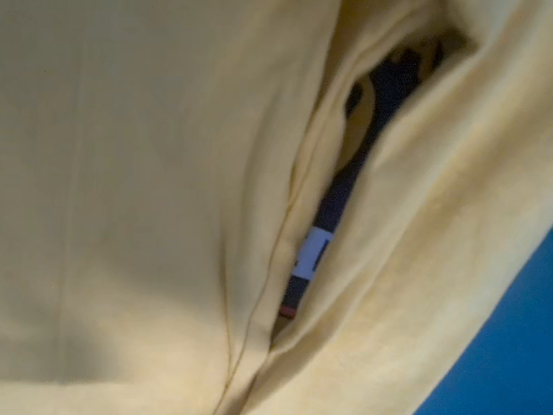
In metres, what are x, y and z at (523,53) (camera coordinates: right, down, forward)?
(0.055, -0.032, 0.095)

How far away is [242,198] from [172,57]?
4.0 centimetres

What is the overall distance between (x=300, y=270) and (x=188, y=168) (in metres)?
0.048

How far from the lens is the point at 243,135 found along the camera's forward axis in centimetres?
9.8

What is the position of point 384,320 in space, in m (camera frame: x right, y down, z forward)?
(0.035, 0.037, 0.122)

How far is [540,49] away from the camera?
10.2 centimetres

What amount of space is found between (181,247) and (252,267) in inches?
0.94

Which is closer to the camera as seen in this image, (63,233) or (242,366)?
(63,233)

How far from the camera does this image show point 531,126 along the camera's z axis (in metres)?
0.114

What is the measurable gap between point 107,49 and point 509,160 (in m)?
0.114

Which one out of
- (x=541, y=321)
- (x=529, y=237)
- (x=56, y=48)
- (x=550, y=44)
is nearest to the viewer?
(x=56, y=48)

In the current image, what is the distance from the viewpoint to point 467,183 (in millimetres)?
115

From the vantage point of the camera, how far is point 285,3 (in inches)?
3.53

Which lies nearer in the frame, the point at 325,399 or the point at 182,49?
the point at 182,49

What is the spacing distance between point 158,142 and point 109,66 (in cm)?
2.1

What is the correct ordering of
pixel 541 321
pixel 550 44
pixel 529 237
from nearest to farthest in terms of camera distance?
1. pixel 550 44
2. pixel 529 237
3. pixel 541 321

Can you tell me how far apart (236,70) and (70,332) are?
0.086m

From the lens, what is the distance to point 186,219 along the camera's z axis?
99mm

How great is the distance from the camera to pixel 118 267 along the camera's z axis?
0.093 meters

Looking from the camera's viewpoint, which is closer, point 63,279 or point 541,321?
point 63,279

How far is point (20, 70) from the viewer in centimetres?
7.1

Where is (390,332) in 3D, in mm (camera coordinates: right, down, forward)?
(38, 41, 124)

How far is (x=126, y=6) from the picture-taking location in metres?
0.077
